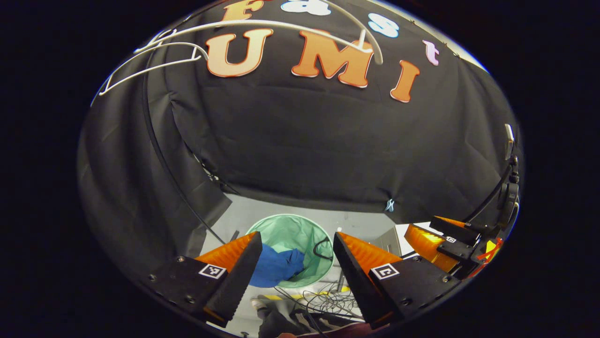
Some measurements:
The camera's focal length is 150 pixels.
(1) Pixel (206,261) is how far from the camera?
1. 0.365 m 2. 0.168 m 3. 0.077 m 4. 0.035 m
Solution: 3.
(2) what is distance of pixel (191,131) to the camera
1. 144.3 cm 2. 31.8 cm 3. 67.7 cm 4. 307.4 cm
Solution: 3.
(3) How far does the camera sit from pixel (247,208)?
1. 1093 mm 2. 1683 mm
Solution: 1.
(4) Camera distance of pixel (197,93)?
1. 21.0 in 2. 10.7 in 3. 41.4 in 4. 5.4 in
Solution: 1.
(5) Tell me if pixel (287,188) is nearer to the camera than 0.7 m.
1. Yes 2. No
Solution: 2.
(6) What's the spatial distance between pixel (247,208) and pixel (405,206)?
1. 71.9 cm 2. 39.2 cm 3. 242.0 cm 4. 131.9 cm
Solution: 4.
